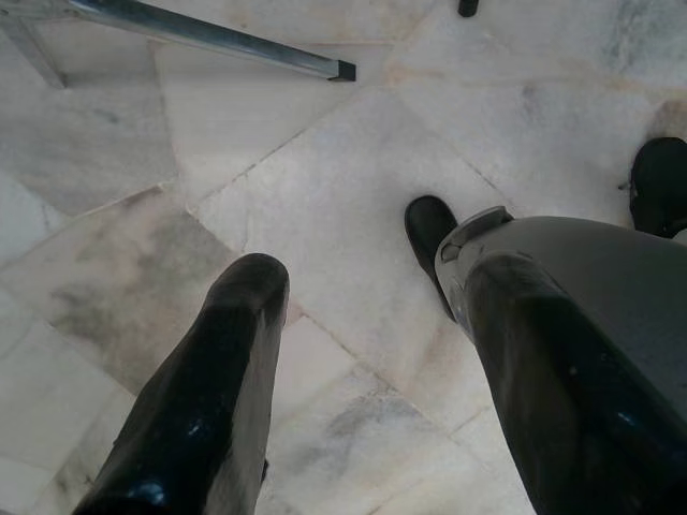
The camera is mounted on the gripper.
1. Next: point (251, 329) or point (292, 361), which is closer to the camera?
point (251, 329)
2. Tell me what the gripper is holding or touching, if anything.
Nothing is held between the gripper's fingers, though the right one overlaps a smooth grey object in view and may be touching it.
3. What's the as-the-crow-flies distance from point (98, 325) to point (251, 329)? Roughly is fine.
approximately 713 mm
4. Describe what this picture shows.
Two shiny dark gripper fingers point down over a pale marble tiled floor, with black shoes and a smooth grey object at the right and a metal leg with a black tip at the top left.
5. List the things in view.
Two dark gripper fingers, marble floor tiles, black shoes, a smooth grey object, and a metal leg with a black tip.
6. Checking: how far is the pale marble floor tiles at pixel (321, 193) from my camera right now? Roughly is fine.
approximately 609 mm
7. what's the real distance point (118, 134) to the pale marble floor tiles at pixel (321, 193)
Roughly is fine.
approximately 301 mm
